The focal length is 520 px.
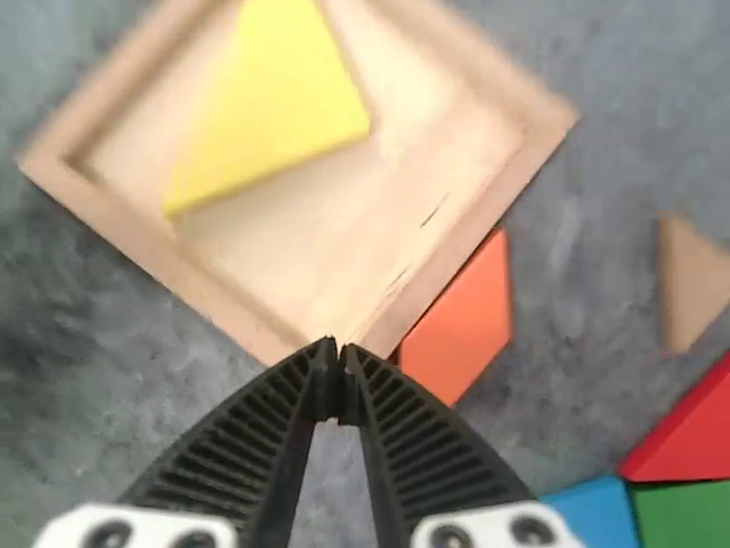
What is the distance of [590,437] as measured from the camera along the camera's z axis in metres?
0.170

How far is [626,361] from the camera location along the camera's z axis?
6.71 inches

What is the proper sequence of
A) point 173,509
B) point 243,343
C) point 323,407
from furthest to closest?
point 243,343 → point 323,407 → point 173,509

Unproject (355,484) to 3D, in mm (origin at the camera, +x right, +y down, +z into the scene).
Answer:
(-1, 69, 166)

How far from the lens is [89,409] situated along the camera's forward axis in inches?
6.42

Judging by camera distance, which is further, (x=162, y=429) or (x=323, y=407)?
(x=162, y=429)

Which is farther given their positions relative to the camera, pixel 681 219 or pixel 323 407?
pixel 681 219

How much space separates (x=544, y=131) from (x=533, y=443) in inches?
3.98

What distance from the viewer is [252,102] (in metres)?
0.162

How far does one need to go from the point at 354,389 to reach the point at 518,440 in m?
0.082

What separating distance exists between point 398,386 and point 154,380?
93 mm

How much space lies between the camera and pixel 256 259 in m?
0.164

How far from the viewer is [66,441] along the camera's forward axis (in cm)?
16.3

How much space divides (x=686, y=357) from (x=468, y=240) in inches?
3.28

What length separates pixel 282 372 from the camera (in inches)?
4.32

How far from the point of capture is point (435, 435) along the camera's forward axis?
92 millimetres

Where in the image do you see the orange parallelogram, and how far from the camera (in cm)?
[463, 324], 16.1 cm

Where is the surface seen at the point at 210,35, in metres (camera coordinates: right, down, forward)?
(-0.047, -0.073, 0.165)
